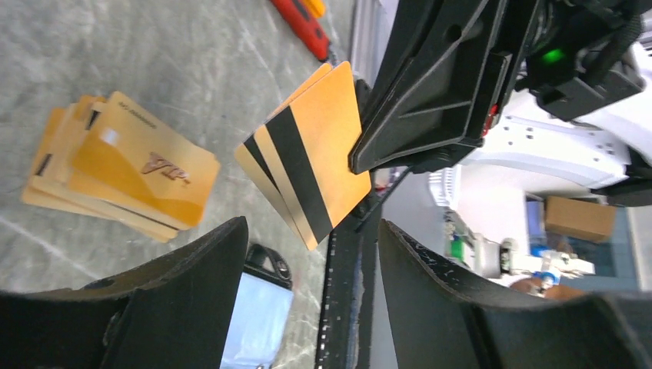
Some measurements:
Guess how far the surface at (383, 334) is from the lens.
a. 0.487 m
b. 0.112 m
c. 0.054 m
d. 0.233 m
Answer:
a
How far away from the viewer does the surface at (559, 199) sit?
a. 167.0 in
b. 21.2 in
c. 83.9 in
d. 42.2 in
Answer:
c
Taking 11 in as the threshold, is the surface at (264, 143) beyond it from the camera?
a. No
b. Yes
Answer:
a
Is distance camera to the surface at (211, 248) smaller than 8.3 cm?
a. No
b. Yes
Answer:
a
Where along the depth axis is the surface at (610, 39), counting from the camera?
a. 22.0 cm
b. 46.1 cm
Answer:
a
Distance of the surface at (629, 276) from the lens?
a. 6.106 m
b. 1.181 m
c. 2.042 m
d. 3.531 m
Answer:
c
